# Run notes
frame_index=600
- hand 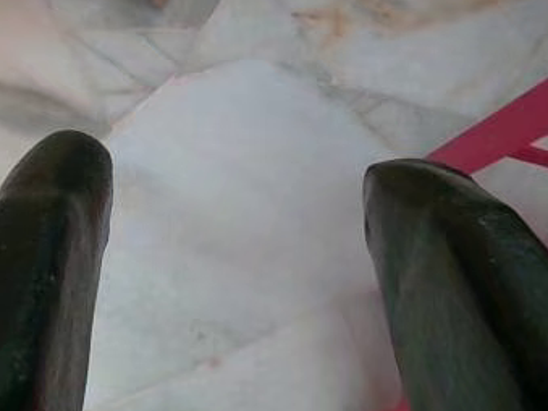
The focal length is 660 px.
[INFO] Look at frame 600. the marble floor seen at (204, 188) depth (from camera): 752 mm
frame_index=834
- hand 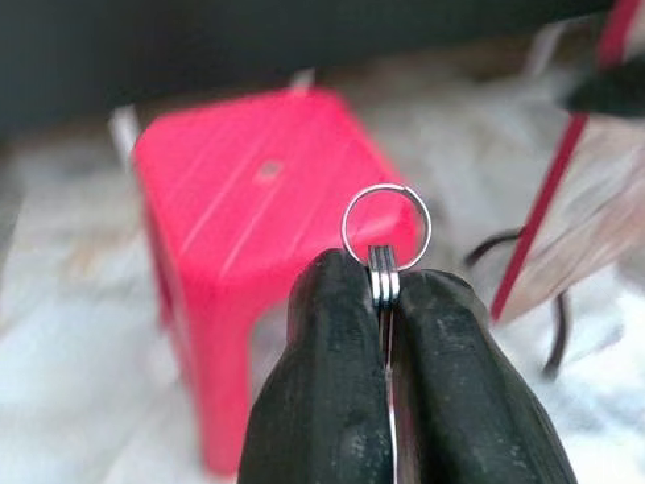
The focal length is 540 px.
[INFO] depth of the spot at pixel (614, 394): 942 mm
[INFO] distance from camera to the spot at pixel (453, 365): 63 mm
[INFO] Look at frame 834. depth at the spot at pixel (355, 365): 64 mm
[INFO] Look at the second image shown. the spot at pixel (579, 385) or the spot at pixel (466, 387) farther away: the spot at pixel (579, 385)
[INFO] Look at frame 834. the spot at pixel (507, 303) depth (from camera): 684 mm
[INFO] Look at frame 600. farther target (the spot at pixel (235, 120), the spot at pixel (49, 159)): the spot at pixel (235, 120)
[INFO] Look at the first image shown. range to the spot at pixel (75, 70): 777 mm
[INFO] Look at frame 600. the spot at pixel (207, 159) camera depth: 765 mm
